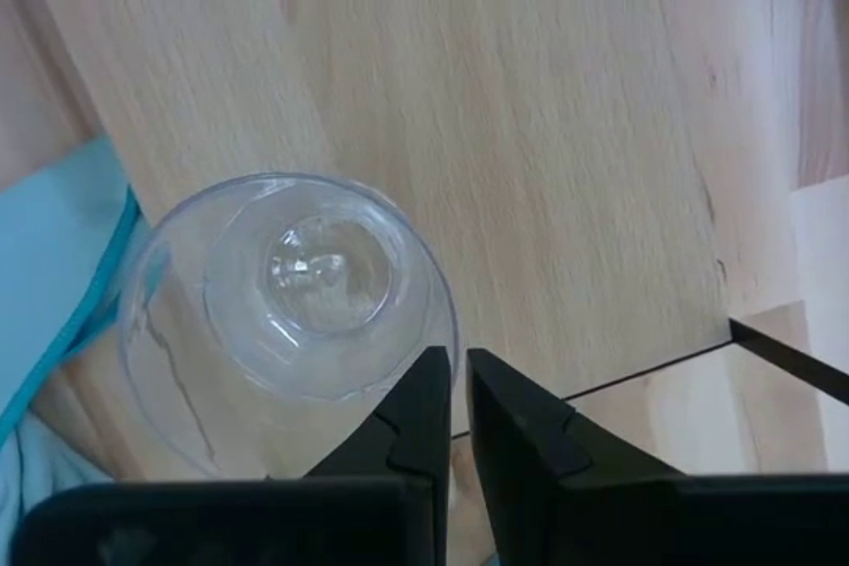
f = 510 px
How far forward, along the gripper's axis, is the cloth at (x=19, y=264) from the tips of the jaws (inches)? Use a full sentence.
Counting only the direction the gripper points, the cloth at (x=19, y=264) is ahead of the jaw tips by 4.2 inches.
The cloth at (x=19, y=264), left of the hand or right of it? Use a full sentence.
The cloth at (x=19, y=264) lies to the gripper's left.
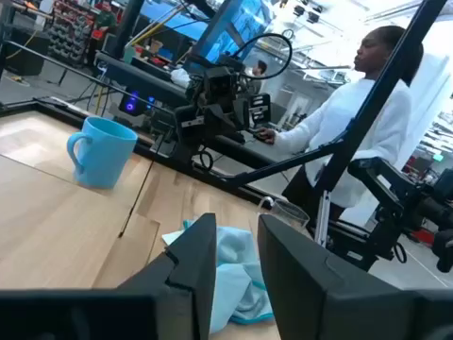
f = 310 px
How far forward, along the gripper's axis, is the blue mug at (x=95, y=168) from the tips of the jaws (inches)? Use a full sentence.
Counting only the direction the gripper points, the blue mug at (x=95, y=168) is ahead of the jaw tips by 11.9 inches.
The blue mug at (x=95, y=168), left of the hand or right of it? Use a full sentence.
The blue mug at (x=95, y=168) lies to the gripper's left.
